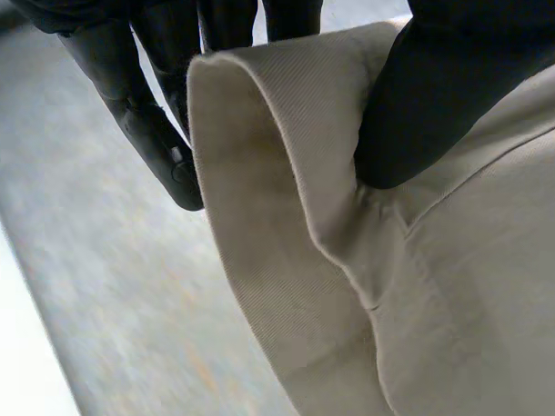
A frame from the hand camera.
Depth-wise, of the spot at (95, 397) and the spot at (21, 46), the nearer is the spot at (95, 397).
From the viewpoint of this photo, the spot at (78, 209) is 79.2 cm away.
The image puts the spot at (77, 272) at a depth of 74.6 cm.
